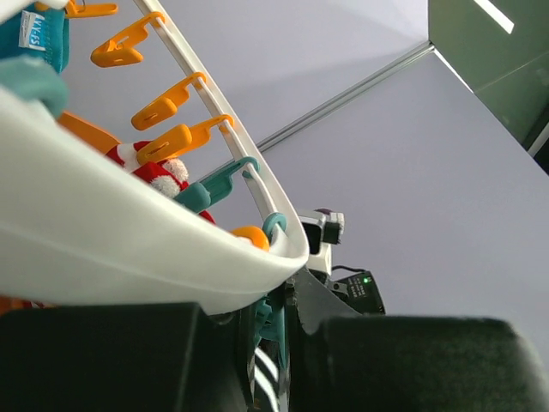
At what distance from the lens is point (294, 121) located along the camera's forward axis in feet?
3.72

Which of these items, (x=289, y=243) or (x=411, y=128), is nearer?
(x=289, y=243)

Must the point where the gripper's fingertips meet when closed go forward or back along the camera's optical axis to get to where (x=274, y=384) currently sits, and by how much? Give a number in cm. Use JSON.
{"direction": "forward", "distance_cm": 9.1}

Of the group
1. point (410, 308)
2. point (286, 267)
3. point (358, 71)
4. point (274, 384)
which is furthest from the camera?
point (358, 71)

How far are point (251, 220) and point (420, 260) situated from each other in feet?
1.71

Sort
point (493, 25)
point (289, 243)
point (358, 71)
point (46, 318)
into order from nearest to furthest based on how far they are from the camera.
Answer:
point (46, 318) < point (289, 243) < point (358, 71) < point (493, 25)

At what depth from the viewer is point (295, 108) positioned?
108.2 cm

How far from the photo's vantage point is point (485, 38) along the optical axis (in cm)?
229.0

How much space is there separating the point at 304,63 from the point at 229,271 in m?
0.97

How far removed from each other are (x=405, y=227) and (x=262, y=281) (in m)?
0.94

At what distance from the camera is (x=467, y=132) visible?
3.181ft

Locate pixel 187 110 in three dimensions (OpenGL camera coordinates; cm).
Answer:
(-24.5, 27.3, -92.2)

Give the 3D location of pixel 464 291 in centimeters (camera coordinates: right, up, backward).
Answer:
(48.7, -21.2, -85.6)

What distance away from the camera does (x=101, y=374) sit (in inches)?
1.18

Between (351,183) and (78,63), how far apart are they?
2.522 feet

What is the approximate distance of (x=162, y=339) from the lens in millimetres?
34

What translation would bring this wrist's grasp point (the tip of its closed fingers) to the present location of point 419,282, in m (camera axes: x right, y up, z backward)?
(0.389, -0.179, -0.745)

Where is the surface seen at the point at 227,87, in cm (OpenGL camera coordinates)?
(-13.1, 33.1, -90.7)

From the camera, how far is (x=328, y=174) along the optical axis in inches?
42.03

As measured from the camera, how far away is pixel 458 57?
2.39 meters

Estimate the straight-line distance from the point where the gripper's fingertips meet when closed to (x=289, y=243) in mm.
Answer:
19

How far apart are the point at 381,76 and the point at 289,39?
386 mm

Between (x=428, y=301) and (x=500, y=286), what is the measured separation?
0.18 meters

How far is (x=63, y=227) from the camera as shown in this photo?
0.169 ft

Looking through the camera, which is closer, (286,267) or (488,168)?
(286,267)

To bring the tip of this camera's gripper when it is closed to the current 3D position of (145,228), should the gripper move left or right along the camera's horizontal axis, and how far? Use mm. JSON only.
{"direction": "left", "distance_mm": 21}

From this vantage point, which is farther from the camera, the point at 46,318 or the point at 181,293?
the point at 181,293
